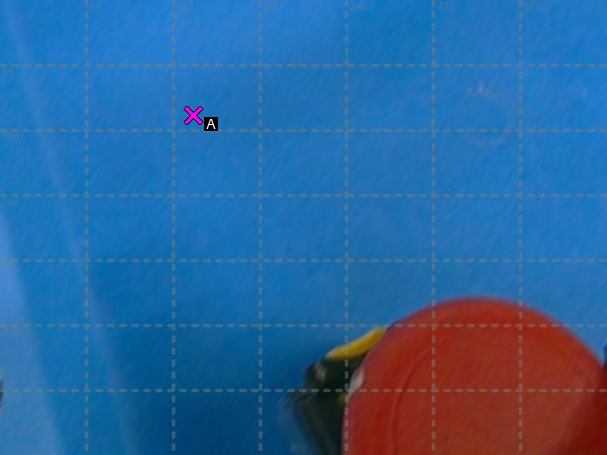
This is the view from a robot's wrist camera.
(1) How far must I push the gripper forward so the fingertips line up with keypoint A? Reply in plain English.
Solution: Ignoring sideways offset, keypoint A is ahead of the fingertips along the tool axis by 9.8 centimetres.
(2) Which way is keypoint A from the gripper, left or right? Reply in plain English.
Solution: To grasp keypoint A, the jaws have to slide left.
